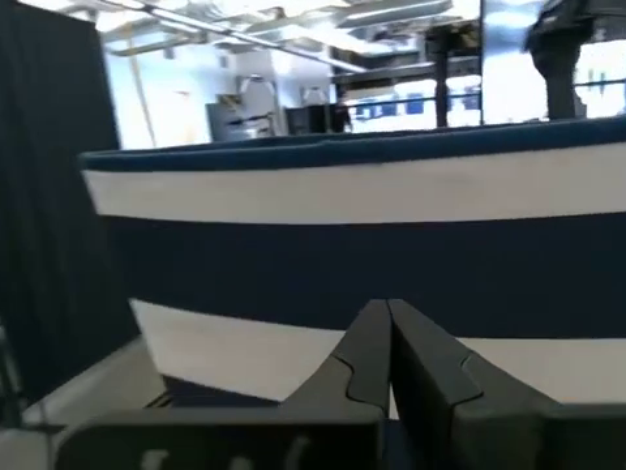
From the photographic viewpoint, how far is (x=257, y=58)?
4.663 m

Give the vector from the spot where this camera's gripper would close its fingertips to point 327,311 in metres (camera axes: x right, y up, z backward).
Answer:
(-0.009, -0.024, -0.135)

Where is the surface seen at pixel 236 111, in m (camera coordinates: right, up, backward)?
(-0.737, 1.205, -4.205)

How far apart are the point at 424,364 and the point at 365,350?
11mm

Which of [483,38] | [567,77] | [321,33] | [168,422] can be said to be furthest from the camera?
[321,33]

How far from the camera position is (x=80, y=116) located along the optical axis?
1925 mm

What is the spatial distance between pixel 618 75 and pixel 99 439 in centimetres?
485.5

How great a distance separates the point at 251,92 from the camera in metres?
4.244

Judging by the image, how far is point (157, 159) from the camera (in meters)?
0.253

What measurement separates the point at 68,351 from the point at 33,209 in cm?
63.3

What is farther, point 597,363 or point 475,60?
point 475,60

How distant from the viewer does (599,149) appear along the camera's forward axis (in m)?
0.168

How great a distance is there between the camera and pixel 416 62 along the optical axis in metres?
4.615

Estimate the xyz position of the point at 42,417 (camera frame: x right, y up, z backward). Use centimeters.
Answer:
(-106.4, -71.9, -172.5)

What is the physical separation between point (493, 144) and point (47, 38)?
2110mm

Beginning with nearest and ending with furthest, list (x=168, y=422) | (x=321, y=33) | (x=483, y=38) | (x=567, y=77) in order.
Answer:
(x=168, y=422), (x=567, y=77), (x=483, y=38), (x=321, y=33)

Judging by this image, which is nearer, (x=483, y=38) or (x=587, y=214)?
(x=587, y=214)

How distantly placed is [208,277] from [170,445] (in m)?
0.243

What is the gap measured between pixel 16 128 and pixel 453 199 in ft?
6.395

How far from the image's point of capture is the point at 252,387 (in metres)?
0.301

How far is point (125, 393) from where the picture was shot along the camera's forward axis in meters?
1.853

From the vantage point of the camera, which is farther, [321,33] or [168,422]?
[321,33]

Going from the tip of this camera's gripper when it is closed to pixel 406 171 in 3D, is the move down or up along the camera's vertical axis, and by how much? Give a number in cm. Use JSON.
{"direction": "up", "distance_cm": 4.9}

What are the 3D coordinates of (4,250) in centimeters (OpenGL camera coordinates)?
(-115.7, -5.7, -166.3)

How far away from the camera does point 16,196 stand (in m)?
1.693

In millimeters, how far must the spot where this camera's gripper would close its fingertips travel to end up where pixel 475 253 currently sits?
108

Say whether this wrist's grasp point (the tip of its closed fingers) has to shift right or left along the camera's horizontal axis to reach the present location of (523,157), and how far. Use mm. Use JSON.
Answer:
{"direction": "right", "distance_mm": 72}
